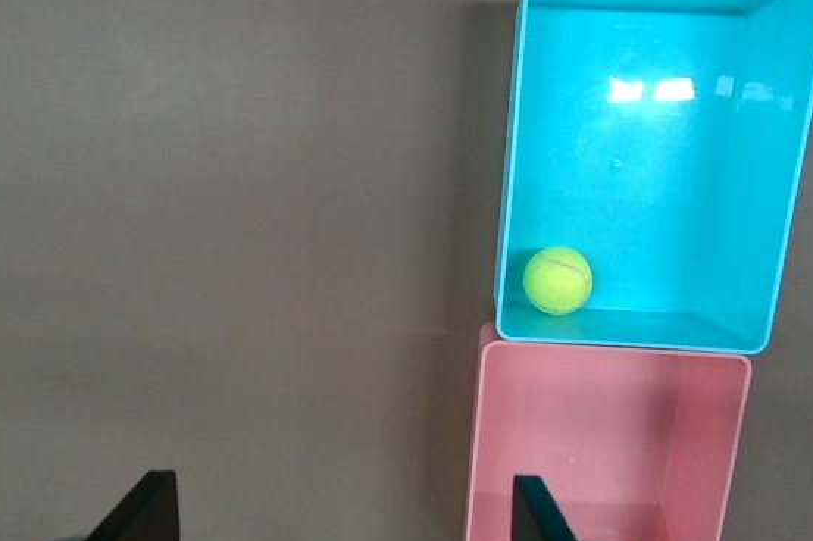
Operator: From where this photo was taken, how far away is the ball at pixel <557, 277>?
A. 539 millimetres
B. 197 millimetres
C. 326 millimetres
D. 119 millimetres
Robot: A. 539 millimetres
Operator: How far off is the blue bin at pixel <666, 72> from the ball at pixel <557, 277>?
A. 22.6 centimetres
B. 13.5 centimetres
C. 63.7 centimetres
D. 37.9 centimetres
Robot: A. 22.6 centimetres
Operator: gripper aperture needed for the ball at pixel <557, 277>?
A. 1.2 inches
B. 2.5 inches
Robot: B. 2.5 inches
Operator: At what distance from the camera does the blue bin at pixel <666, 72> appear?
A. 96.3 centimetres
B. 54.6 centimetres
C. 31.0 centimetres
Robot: B. 54.6 centimetres
